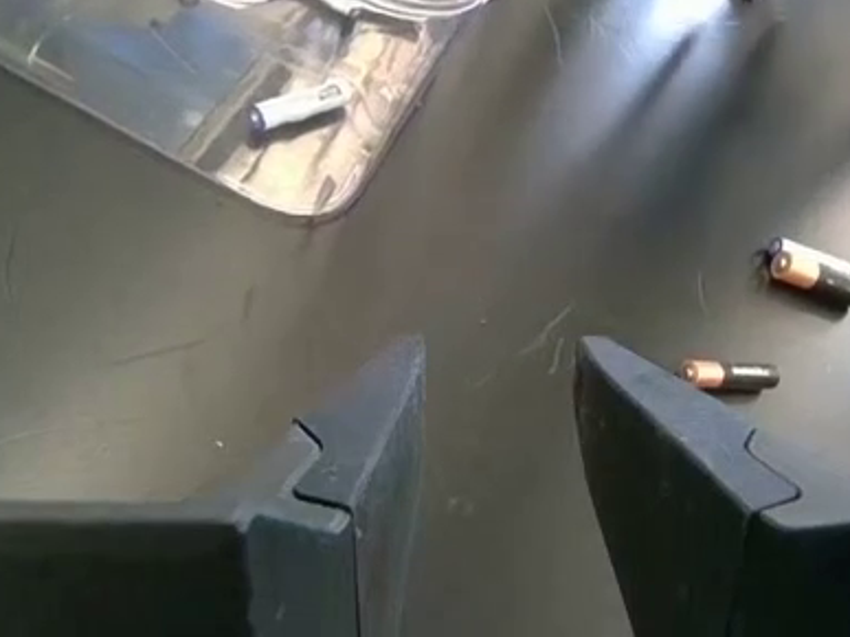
How far ahead, along the approach direction, is the batteries seen at (815, 271) from the gripper fingers, in millimetres? Approximately 202 millimeters.
Looking at the image, how far left or right of the fingertips is the batteries seen at (815, 271), in millimetres? Something like 163 millimeters to the right.
